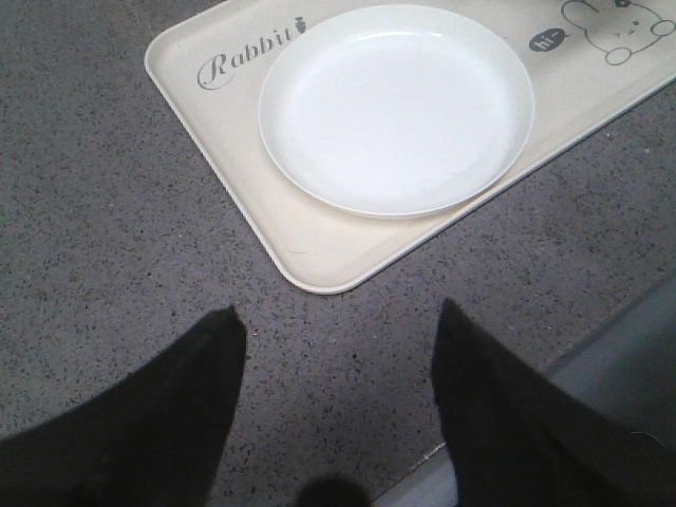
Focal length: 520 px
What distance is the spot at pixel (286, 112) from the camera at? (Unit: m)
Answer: 0.370 metres
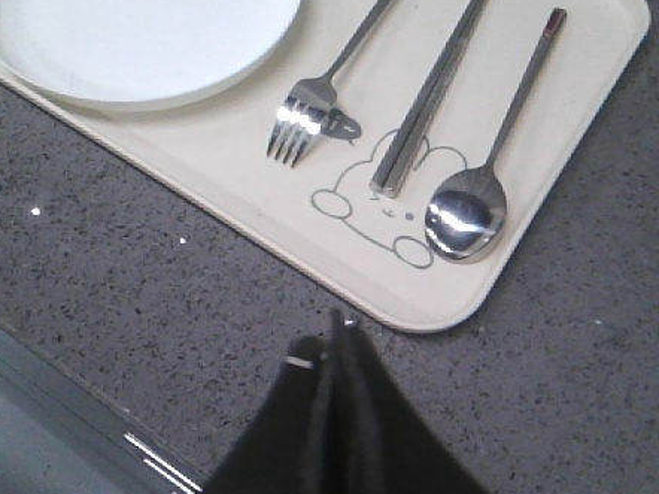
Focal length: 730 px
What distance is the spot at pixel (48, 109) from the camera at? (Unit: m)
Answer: 0.375 metres
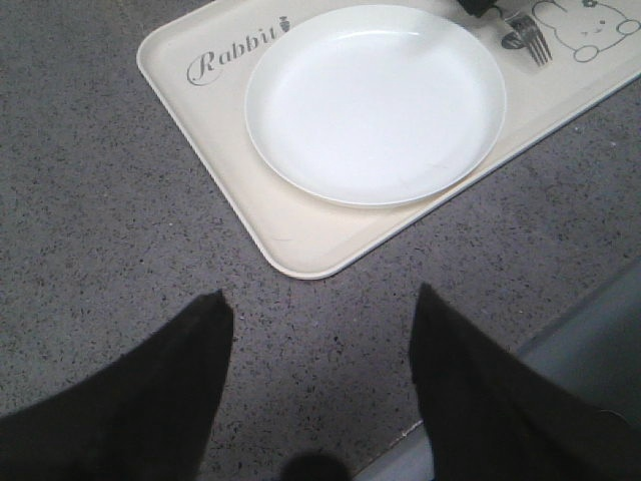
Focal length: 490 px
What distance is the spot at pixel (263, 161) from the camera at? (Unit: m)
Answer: 0.352 metres
